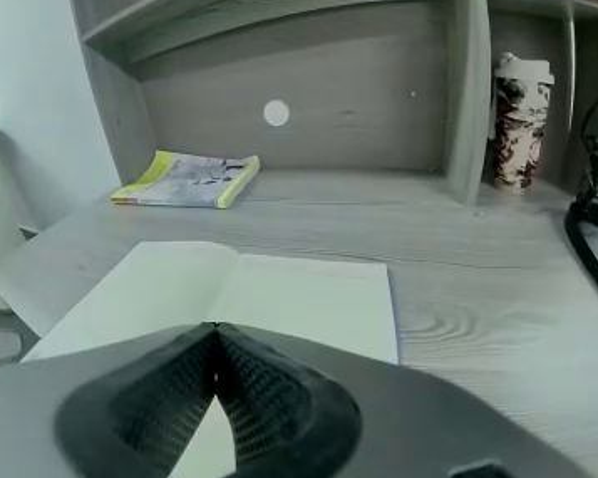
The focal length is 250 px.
Q1. Give me the range from the camera to the spot at <211, 39>. [cm]
A1. 35.9 centimetres

Q2. How far is the notebook at <243, 294> from me, looking through this camera? [cm]
A2. 22.4 centimetres

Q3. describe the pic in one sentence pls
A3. A gripper with two dark textured fingers is over an open blank book on a light wood-grain desk, with a yellow-edged magazine or book at the back left and a lidded patterned tumbler in a shelf compartment on the right.

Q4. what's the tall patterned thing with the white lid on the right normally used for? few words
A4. holding drinks

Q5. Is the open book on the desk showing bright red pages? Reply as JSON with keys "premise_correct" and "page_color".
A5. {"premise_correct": false, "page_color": "white"}

Q6. From the camera, how far is the spot at <295, 129>? [cm]
A6. 45.1 centimetres

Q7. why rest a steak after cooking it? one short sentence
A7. Resting lets the juices settle so less runs out when you cut it.

Q8. The spot at <121, 2> further away than the spot at <176, 346>? True or false?
A8. True

